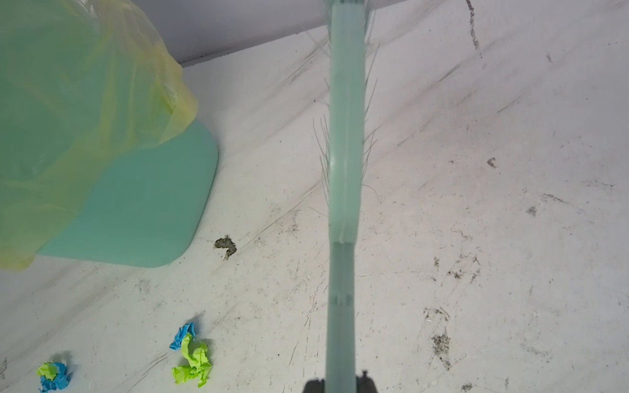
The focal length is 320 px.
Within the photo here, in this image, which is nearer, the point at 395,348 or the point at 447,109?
the point at 395,348

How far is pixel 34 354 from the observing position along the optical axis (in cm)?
44.1

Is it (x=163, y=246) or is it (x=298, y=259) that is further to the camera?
(x=163, y=246)

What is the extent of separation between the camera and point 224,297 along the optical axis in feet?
1.190

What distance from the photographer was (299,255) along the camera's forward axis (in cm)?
34.6

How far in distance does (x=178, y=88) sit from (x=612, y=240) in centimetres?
42.7

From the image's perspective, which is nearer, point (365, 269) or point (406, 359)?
point (406, 359)

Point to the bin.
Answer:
[11,85]

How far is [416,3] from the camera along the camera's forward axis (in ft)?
1.307

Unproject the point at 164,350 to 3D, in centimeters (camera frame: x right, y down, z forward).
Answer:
(-17.0, 16.6, 37.0)

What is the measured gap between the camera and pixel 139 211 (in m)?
0.325

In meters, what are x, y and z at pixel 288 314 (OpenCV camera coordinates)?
(-0.026, 0.115, 0.329)

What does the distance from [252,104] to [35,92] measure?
249mm

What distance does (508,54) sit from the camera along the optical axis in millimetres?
333

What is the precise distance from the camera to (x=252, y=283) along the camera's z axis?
35.6 centimetres

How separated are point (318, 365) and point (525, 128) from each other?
29.6 centimetres

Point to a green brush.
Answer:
(345, 159)

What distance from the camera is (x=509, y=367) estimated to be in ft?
0.805

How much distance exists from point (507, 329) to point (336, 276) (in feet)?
0.786
